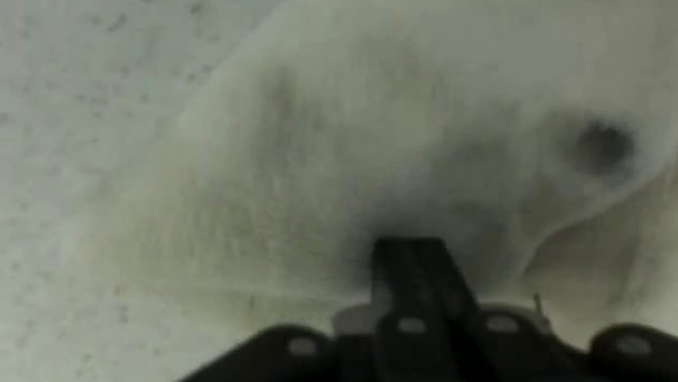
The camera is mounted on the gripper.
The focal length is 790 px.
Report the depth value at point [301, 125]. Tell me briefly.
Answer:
The scene depth at point [301, 125] is 6.1 in.
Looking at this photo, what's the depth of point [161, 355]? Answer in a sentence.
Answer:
As far as I can tell, point [161, 355] is 7.9 in from the camera.
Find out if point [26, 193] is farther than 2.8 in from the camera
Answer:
yes
